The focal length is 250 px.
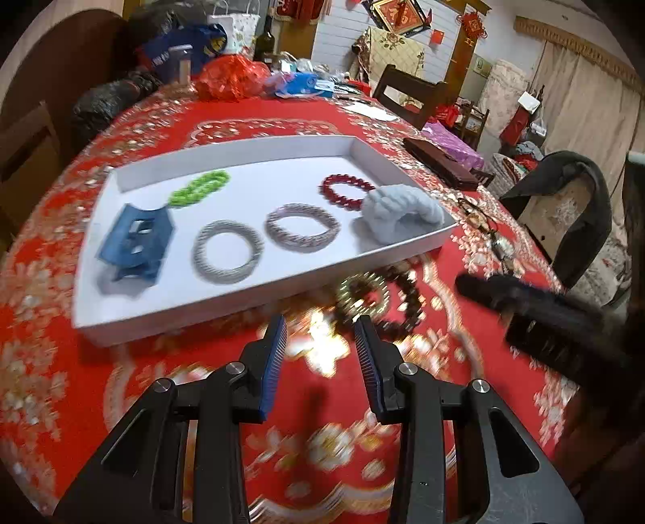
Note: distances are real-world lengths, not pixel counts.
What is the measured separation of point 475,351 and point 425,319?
5.6 cm

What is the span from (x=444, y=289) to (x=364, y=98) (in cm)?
85.6

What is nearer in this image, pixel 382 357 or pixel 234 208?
pixel 382 357

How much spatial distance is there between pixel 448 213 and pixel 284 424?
24.3 centimetres

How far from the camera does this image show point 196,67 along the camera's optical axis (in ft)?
1.69

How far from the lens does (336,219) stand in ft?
0.80

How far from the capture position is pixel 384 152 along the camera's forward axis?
401mm

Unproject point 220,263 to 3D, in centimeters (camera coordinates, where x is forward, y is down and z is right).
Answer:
(18.5, -0.1, -7.7)

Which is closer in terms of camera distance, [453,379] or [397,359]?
[397,359]

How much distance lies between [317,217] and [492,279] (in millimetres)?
164

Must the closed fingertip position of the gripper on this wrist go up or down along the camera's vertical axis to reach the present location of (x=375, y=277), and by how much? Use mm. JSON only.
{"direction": "up", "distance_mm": 25}

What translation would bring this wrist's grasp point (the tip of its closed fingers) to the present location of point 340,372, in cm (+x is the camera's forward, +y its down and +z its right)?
(1.7, 3.4, 1.4)

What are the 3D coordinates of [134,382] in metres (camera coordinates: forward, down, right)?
(0.113, 0.076, -0.119)

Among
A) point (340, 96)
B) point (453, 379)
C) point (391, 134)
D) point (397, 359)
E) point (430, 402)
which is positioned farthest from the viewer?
point (340, 96)

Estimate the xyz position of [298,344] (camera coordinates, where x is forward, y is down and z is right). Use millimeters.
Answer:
(156, 52, -14)

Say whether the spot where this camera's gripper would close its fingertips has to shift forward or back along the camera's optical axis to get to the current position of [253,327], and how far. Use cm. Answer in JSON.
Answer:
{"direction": "forward", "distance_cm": 2.8}

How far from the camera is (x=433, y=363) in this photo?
160 millimetres

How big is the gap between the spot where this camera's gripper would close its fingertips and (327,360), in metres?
0.04

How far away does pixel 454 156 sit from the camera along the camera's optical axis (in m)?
1.77

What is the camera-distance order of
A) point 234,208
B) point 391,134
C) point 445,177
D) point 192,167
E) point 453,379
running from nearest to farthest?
point 453,379 < point 234,208 < point 192,167 < point 445,177 < point 391,134

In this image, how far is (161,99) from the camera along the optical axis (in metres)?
0.53

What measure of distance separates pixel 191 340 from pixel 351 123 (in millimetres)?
530

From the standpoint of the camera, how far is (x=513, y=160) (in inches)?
77.47

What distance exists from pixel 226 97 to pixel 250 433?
27.30 inches

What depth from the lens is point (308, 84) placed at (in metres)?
0.58

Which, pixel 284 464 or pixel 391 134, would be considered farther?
pixel 391 134

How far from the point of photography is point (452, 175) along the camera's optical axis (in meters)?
0.36
